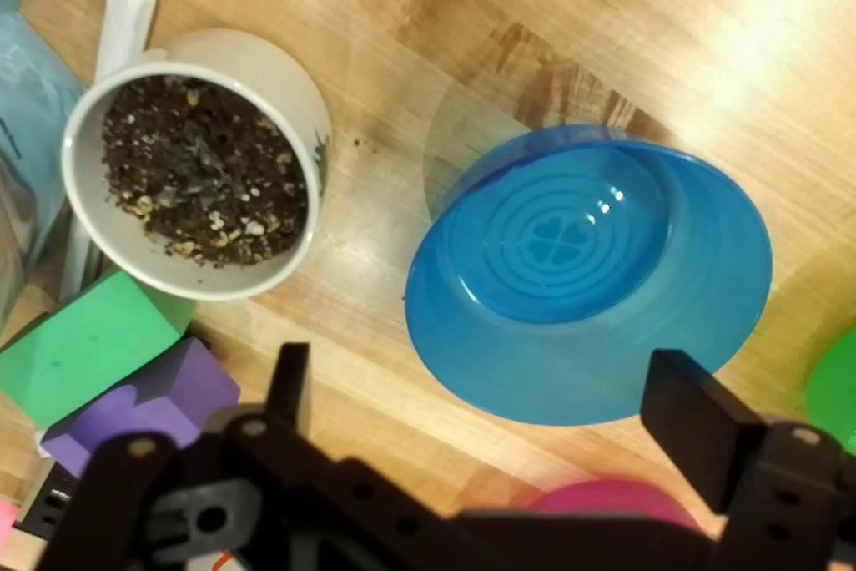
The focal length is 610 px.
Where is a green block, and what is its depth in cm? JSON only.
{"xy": [88, 346], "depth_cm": 24.6}
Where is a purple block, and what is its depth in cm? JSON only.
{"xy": [146, 401], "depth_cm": 25.2}
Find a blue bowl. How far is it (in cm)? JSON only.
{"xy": [584, 359], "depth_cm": 27.3}
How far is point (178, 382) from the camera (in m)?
0.25
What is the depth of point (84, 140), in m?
0.19
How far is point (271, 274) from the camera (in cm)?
21.5
